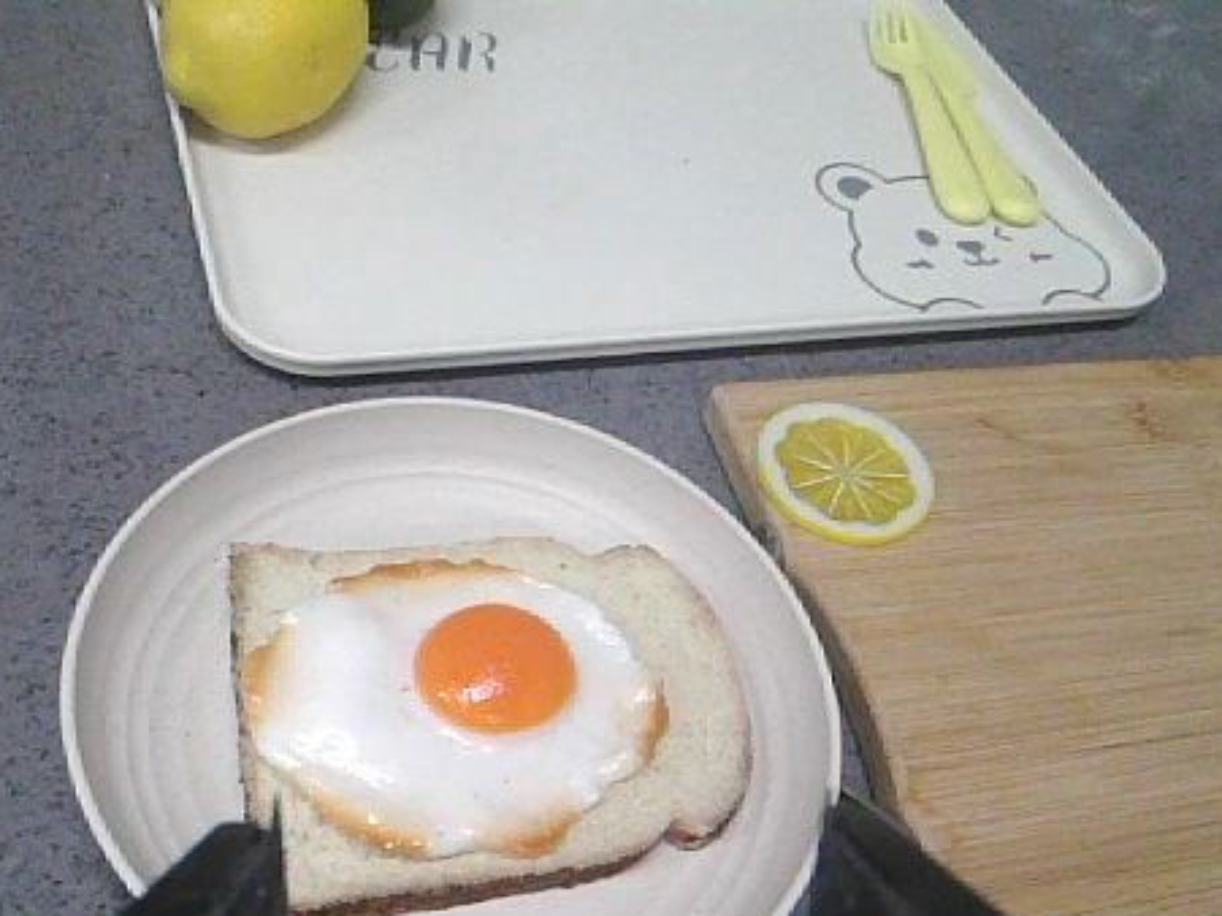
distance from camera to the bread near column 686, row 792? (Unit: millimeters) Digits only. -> 341
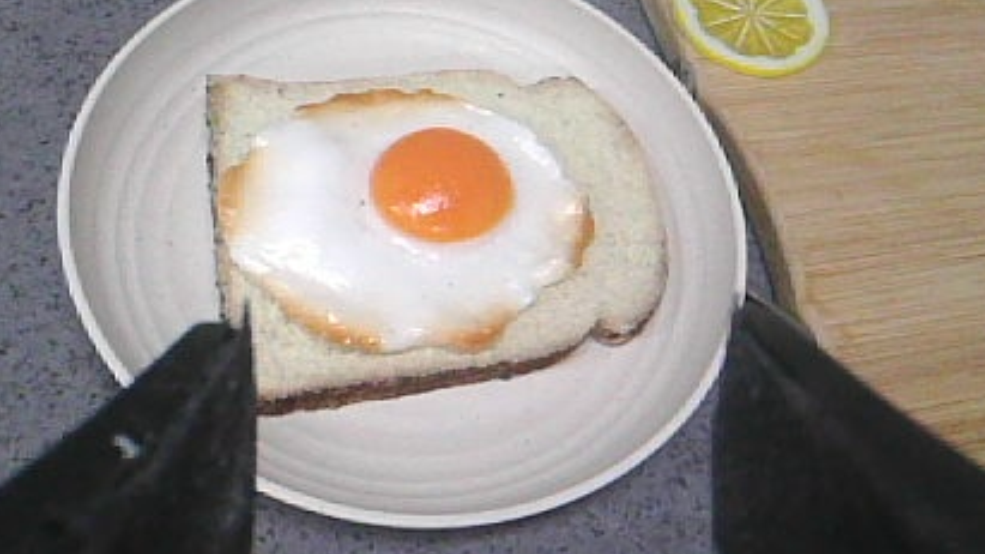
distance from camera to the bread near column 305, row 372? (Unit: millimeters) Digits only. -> 311
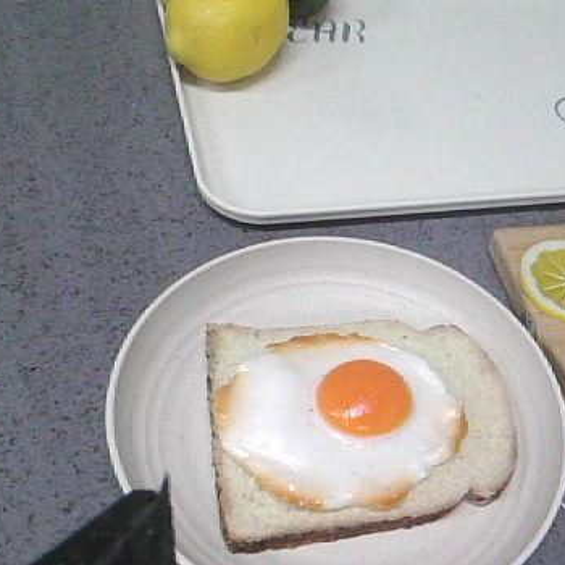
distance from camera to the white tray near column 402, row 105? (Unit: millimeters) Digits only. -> 524
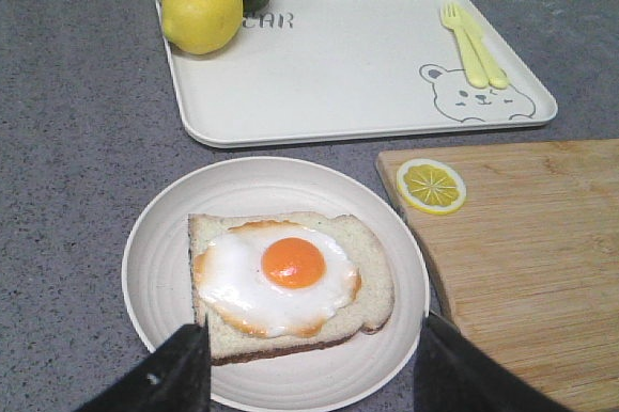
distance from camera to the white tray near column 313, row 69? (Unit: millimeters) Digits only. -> 521
